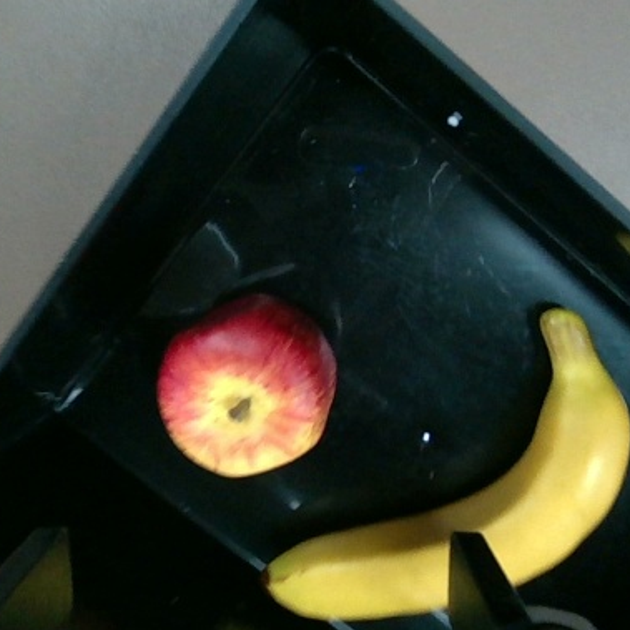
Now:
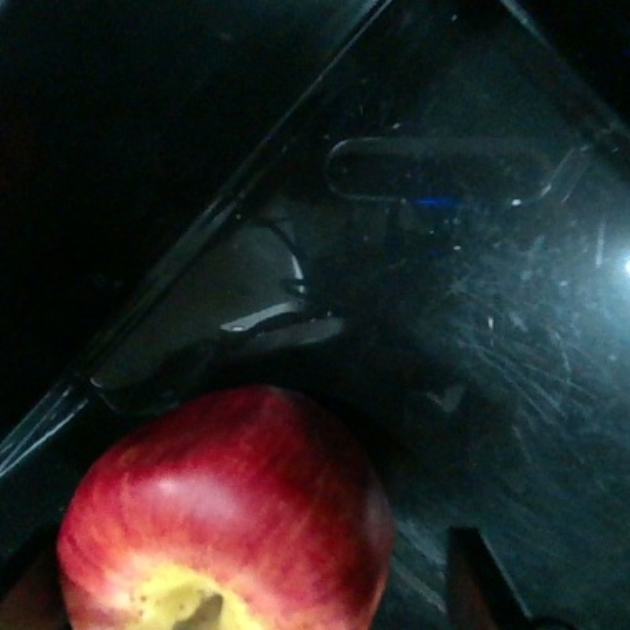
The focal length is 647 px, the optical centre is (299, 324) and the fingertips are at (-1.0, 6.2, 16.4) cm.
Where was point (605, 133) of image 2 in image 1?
[429, 138]
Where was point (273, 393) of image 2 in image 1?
[261, 296]
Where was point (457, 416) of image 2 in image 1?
[365, 303]
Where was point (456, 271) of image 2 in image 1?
[355, 220]
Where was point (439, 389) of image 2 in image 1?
[354, 289]
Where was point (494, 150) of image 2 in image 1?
[386, 140]
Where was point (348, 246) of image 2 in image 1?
[295, 211]
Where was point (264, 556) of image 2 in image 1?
[272, 361]
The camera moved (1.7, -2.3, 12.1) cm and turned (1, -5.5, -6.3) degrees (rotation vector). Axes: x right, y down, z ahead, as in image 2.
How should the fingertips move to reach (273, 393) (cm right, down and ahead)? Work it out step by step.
Same point in image 1: (261, 296)
Lens distortion: small
Corrected for the turn = (261, 296) rotated by (-1, 5.5, 6.3) degrees = (326, 307)
Disparity in y = 307 − 393 = -86 px
Pixels from centre = 307 − 324 = -17 px
Depth = (focal length × move down − pixels from centre × move ahead) ÷ disparity = (647 × (-2.3) − (-17) × 12.1) ÷ (-86) = (-1488.1 − (-205.7)) ÷ (-86) = -1282.4 ÷ (-86) = 14.9 cm
Right of the camera = (x − centre x) × depth ÷ focal length = (273 − 299) × 14.9 ÷ 647 = -0.6 cm
Down from the camera = (y − centre y) × depth ÷ focal length = (393 − 324) × 14.9 ÷ 647 = 1.6 cm
Offset = (right, down, depth) − fingertips = (-0.6, 1.6, 14.9) − (-1.0, 6.2, 16.4) = (0.4, -4.6, -1.5) cm
Would closing now pinch that exact spot? no
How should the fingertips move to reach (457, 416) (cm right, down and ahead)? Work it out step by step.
Same point in image 1: (365, 303)
Lens distortion: small
Corrected for the turn = (365, 303) rotated by (-1, 5.5, 6.3) degrees = (430, 325)
Disparity in y = 325 − 416 = -91 px
Pixels from centre = 325 − 324 = 1 px
Depth = (focal length × move down − pixels from centre × move ahead) ÷ disparity = (647 × (-2.3) − 1 × 12.1) ÷ (-91) = (-1488.1 − 12.1) ÷ (-91) = -1500.2 ÷ (-91) = 16.5 cm
Right of the camera = (x − centre x) × depth ÷ focal length = (457 − 299) × 16.5 ÷ 647 = 4.0 cm
Down from the camera = (y − centre y) × depth ÷ focal length = (416 − 324) × 16.5 ÷ 647 = 2.3 cm
Offset = (right, down, depth) − fingertips = (4.0, 2.3, 16.5) − (-1.0, 6.2, 16.4) = (5.0, -3.9, 0.1) cm
Would closing now pinch that exact spot? no
